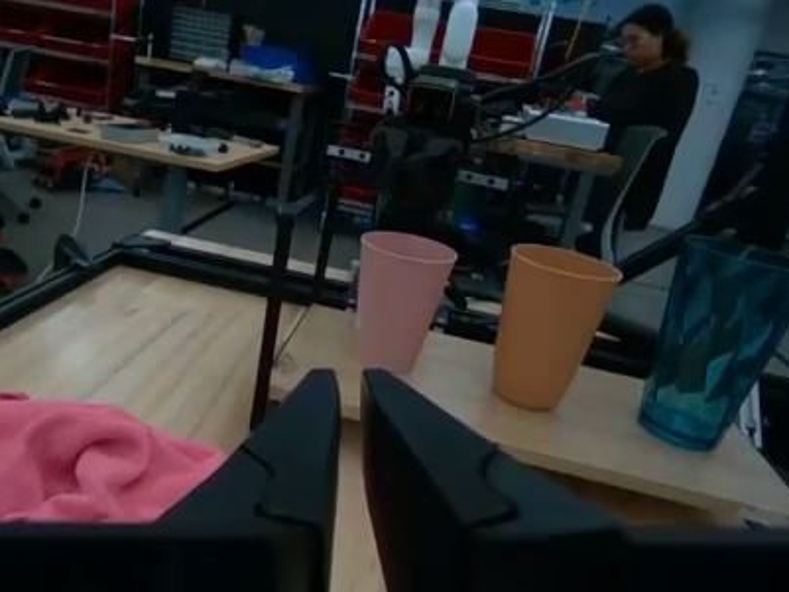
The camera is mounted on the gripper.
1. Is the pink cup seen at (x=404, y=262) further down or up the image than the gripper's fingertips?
up
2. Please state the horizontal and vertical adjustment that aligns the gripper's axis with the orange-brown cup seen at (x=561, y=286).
right: 7.2 inches, then down: 4.0 inches
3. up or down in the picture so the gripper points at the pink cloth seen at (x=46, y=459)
down
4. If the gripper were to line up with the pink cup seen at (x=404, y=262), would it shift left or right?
right
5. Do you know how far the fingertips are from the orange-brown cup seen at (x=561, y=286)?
16.3 inches
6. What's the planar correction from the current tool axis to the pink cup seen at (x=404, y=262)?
right: 2.7 inches, then down: 3.6 inches
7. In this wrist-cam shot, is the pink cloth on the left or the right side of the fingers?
left
